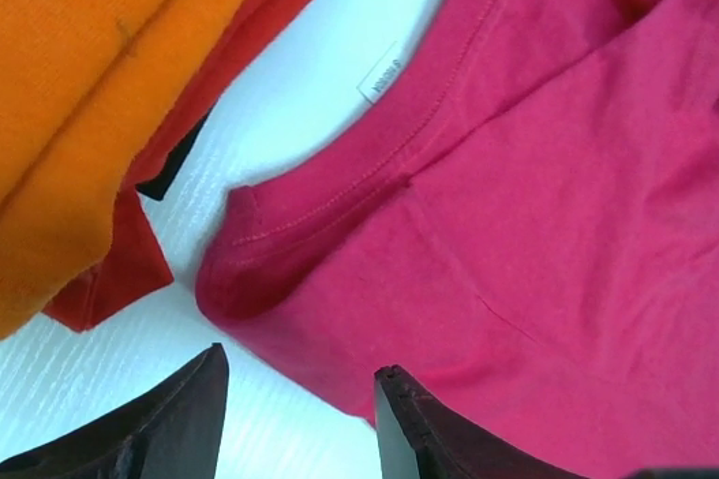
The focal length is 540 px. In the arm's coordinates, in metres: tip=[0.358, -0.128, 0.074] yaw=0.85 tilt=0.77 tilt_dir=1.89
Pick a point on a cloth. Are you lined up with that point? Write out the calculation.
Cloth: pixel (524, 235)
Going straight down, the gripper lands at: (243, 335)
Error right in the picture ≈ 0.137 m
Error up in the picture ≈ 0.030 m
Picture right, in the arm's axes = (cos(yaw), sin(yaw)) = (cos(0.85), sin(0.85)) = (0.660, 0.751)
Picture up, in the arm's axes = (-sin(yaw), cos(yaw)) = (-0.751, 0.660)
Move = error right · picture right + error up · picture up = 0.137 · (0.660, 0.751) + 0.030 · (-0.751, 0.660) = (0.068, 0.123) m
Goal = tip + move = (0.358, -0.128) + (0.068, 0.123) = (0.426, -0.005) m
Length of the move = √(0.068² + 0.123²) = 0.141 m
Lined up (within 0.02 m)? 0.141 ≥ 0.02, so no
